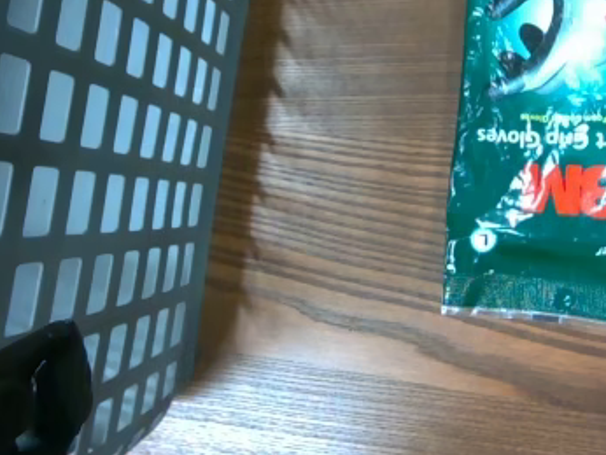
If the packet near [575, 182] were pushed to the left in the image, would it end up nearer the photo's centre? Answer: Yes
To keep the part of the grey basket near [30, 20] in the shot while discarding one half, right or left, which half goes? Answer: Right
